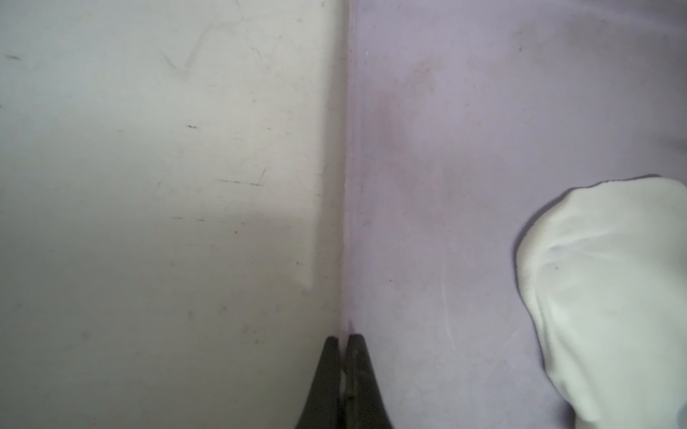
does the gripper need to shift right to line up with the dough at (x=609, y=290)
yes
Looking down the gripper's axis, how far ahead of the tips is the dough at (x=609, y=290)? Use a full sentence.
In the pointing direction, the distance still to close between the jaws and the dough at (x=609, y=290) is 0.9 inches.
